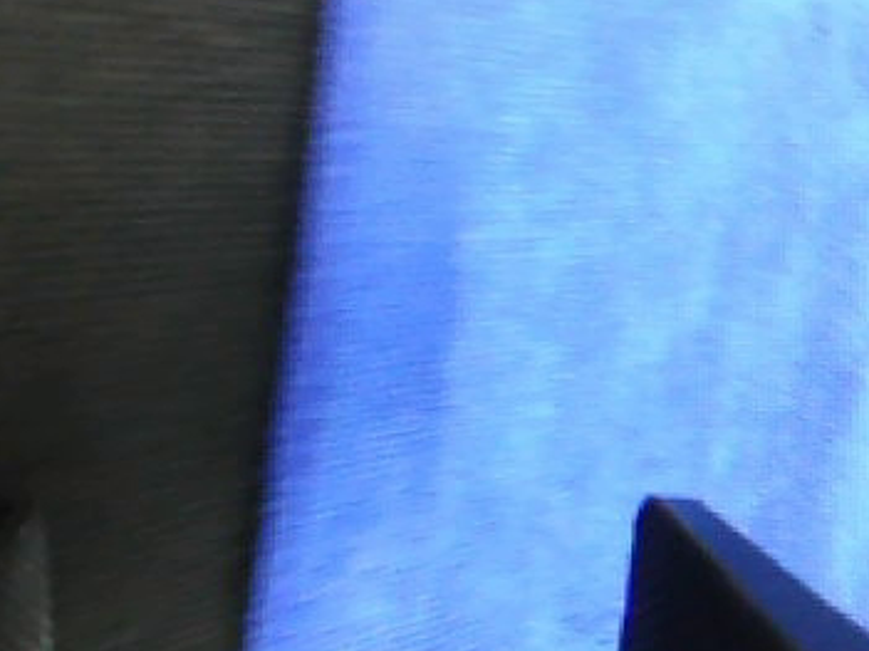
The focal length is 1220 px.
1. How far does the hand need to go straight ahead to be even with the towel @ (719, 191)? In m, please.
Roughly 0.084 m ahead of the tips.
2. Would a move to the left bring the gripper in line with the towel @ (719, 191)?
No.
